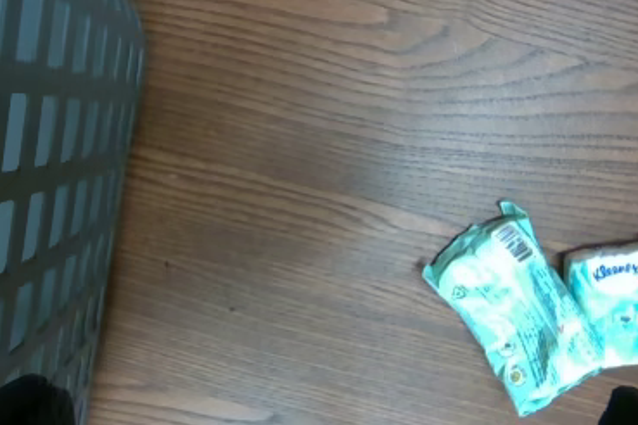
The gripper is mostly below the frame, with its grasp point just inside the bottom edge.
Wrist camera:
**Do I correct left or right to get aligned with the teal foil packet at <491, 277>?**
Right.

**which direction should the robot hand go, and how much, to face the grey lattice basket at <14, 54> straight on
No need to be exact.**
Left 10 centimetres / up 4 centimetres.

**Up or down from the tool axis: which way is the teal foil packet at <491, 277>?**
Down.

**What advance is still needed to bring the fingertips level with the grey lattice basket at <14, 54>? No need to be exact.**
11 centimetres.

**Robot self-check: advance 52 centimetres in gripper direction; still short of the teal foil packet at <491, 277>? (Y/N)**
N.

